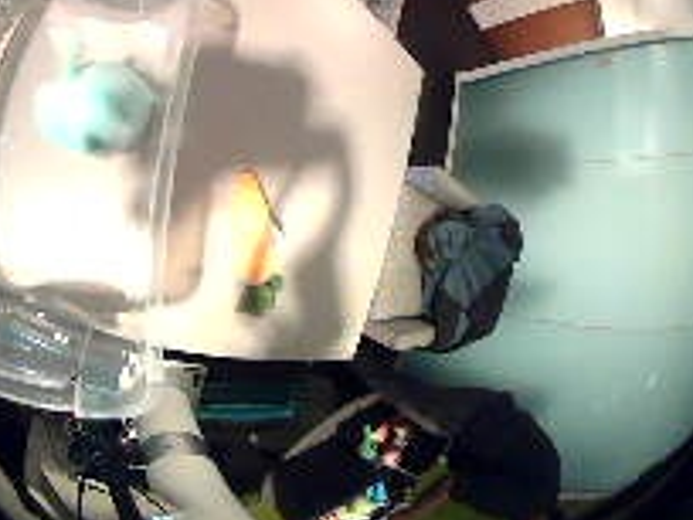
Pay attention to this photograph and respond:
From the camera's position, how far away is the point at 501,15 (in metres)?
2.570

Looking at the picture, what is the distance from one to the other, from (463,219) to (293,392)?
4.278 ft

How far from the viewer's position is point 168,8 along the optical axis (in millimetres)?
145

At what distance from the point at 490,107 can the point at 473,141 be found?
1.374ft

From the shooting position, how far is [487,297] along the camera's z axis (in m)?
1.365

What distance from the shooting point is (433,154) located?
2216 millimetres

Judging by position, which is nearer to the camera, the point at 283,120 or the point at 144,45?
the point at 144,45

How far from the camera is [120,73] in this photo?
0.439 ft

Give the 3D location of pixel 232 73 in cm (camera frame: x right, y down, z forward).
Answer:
(-17.5, -27.6, 29.1)

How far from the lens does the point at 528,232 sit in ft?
6.033

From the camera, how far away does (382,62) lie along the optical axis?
497 millimetres

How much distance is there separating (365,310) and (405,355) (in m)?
2.084

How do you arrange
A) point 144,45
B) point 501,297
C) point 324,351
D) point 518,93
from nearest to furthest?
1. point 144,45
2. point 324,351
3. point 501,297
4. point 518,93

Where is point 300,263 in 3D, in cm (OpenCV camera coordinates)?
(-8.1, 0.8, 46.3)

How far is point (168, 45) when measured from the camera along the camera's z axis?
0.182m

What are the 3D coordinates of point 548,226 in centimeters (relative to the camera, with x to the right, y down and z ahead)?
(157.8, -13.7, 171.5)

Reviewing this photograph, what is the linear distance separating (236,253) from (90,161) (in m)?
0.241

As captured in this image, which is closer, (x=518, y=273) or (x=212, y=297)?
(x=212, y=297)

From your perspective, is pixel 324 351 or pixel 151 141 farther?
pixel 324 351

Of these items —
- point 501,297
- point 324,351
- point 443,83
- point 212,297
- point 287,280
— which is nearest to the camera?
point 212,297

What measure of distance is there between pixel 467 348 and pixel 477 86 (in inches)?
102.90

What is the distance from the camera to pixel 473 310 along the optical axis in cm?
137.7

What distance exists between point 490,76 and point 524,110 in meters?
0.639
